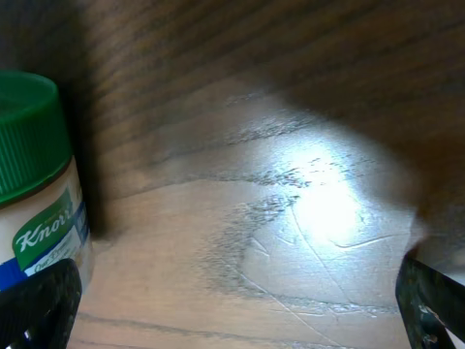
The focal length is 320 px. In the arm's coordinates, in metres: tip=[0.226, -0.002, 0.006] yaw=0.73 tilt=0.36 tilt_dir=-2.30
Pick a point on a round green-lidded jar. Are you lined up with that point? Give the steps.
Round green-lidded jar: at (8, 226)
Going straight down, the gripper lands at: (255, 245)
Offset right in the picture ≈ -0.058 m
Offset up in the picture ≈ 0.022 m
Picture right, in the arm's axes = (cos(yaw), sin(yaw)) = (cos(0.73), sin(0.73)) = (0.745, 0.667)
Picture up, in the arm's axes = (-sin(yaw), cos(yaw)) = (-0.667, 0.745)
Move = offset right · picture right + offset up · picture up = -0.058 · (0.745, 0.667) + 0.022 · (-0.667, 0.745) = (-0.058, -0.022) m
Goal = tip + move = (0.226, -0.002) + (-0.058, -0.022) = (0.168, -0.024) m
Distance to move = √((-0.058)² + (-0.022)²) = 0.062 m
Lined up (within 0.02 m)? 0.062 ≥ 0.02, so no
